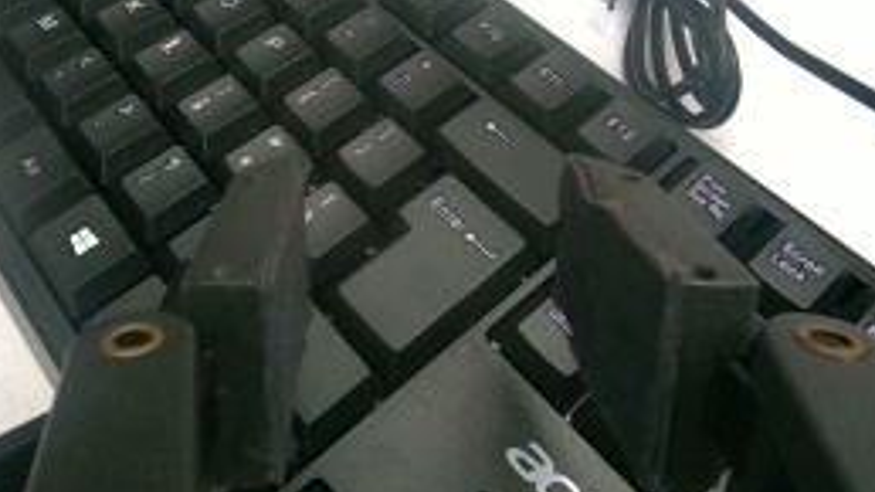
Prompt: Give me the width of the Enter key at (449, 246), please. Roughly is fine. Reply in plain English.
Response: The Enter key at (449, 246) is approximately 2 cm in width.

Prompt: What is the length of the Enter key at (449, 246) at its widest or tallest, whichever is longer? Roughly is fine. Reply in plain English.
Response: Based on the photo, the length of the Enter key at (449, 246) is estimated at 3 cm.

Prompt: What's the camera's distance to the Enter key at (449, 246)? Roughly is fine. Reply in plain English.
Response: The distance between the lens and the Enter key at (449, 246) is 14 cm.

